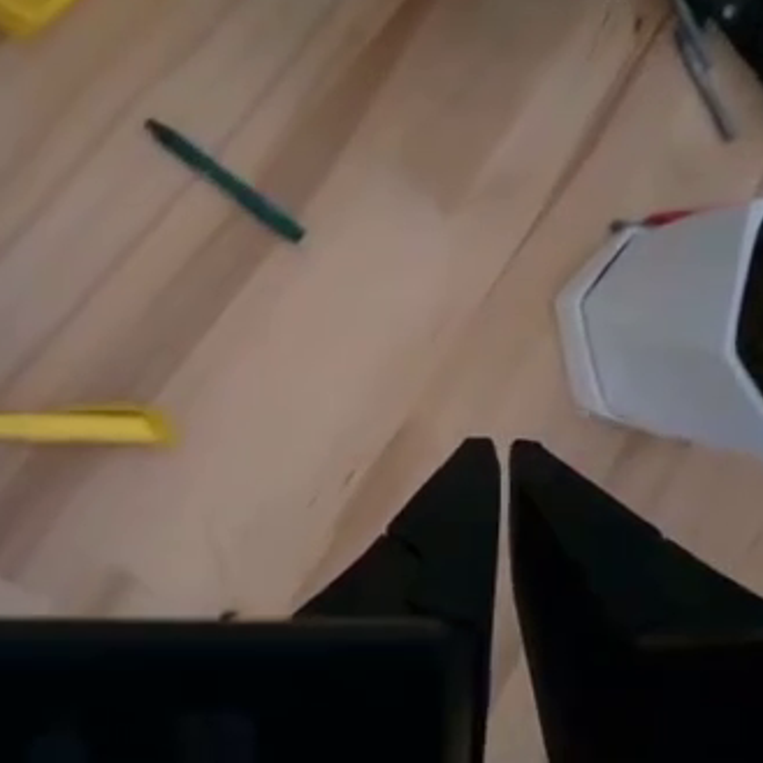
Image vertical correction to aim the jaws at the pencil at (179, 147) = Up.
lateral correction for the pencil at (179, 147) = Left.
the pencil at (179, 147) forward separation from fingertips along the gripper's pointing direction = 26.7 cm.
